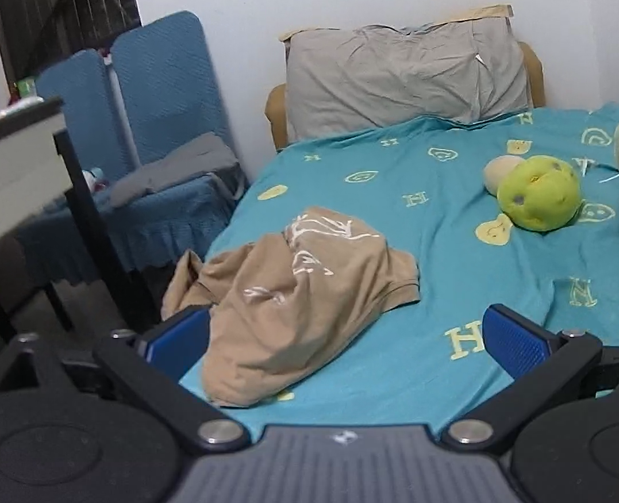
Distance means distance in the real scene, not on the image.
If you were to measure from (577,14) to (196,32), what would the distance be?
1.27 m

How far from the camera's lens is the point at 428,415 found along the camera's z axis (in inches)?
13.47

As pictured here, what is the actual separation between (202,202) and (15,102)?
1296 mm

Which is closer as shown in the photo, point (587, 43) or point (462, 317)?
point (462, 317)

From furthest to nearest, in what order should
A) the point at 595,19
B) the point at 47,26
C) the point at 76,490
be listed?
the point at 47,26 → the point at 595,19 → the point at 76,490

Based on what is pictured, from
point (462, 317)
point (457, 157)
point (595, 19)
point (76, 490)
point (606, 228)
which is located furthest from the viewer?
point (595, 19)

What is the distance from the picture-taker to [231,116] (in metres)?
1.41

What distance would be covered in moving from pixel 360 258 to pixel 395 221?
211 mm

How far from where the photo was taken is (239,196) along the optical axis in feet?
4.07

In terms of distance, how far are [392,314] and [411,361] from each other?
0.08 m

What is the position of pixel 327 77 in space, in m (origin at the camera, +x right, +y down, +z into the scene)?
(0.043, -0.460, 1.072)

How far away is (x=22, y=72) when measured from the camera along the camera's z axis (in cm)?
156.1

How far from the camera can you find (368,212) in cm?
72.7

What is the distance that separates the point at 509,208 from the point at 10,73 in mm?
2202

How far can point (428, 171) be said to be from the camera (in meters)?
0.81

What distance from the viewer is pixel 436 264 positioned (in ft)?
1.78

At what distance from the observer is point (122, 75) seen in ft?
4.39

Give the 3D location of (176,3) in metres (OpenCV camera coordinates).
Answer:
(-0.480, -0.836, 1.242)

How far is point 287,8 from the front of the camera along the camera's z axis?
118.7 centimetres

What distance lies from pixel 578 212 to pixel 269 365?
0.49 meters

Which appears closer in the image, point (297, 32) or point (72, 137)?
point (297, 32)

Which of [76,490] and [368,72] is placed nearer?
[76,490]

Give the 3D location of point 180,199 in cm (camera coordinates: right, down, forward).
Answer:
(-34.8, -13.3, 111.0)
